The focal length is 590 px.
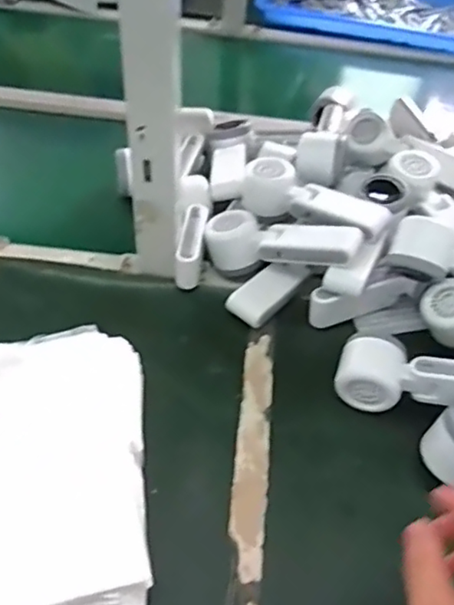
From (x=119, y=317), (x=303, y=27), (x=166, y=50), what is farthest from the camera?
(x=303, y=27)

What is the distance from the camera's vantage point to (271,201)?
0.638 m

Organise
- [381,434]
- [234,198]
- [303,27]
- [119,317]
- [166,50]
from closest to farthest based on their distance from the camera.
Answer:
[166,50] < [381,434] < [119,317] < [234,198] < [303,27]

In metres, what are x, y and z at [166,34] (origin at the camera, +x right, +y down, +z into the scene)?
(-0.047, -0.209, 0.457)

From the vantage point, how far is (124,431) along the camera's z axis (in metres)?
0.477

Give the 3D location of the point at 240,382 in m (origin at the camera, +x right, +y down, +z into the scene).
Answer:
(0.013, 0.075, 0.553)

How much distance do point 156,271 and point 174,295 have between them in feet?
0.105

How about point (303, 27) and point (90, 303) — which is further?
point (303, 27)

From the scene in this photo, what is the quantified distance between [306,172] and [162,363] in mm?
286

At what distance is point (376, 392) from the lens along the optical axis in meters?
0.516

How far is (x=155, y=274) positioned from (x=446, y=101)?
2.929ft

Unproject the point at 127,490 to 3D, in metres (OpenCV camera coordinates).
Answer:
(-0.074, 0.140, 0.446)

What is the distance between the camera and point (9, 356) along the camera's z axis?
50.0 centimetres

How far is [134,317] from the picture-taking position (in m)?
0.584

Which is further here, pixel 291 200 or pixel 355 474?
pixel 291 200

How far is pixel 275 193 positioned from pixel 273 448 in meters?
0.276

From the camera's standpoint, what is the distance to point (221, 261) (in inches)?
24.87

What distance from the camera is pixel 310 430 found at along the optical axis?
0.526 meters

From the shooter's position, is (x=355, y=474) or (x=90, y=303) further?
(x=90, y=303)

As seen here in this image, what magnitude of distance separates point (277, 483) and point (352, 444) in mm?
78

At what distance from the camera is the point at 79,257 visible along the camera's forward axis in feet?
2.129

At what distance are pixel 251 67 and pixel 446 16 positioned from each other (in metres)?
0.440

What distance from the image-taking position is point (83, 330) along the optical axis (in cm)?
51.7
